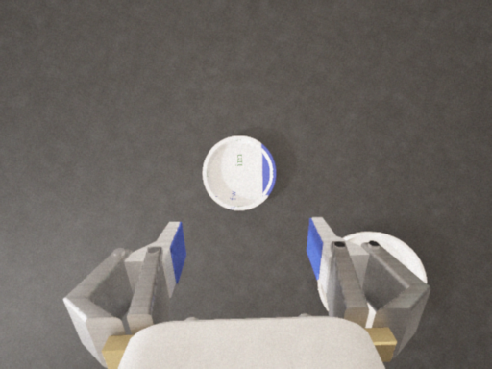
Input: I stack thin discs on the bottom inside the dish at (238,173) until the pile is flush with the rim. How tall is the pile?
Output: ~0.9cm.
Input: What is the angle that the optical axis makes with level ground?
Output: ~82 deg.
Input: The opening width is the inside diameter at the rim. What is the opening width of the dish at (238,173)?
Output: ~6.4cm.
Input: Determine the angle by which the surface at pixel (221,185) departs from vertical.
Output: ~90 deg.
